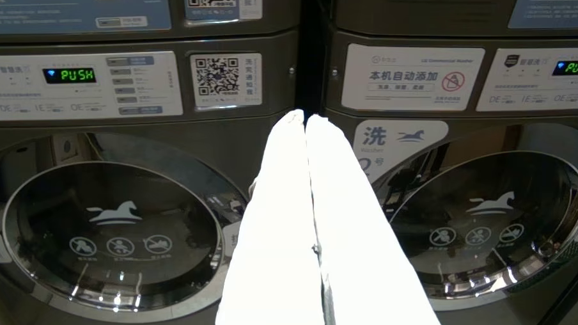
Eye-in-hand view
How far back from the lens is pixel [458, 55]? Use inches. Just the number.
24

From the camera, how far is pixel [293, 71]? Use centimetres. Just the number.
64

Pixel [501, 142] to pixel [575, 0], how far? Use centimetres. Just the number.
24

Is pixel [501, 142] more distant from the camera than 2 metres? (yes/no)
no

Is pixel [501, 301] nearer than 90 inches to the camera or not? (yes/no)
yes

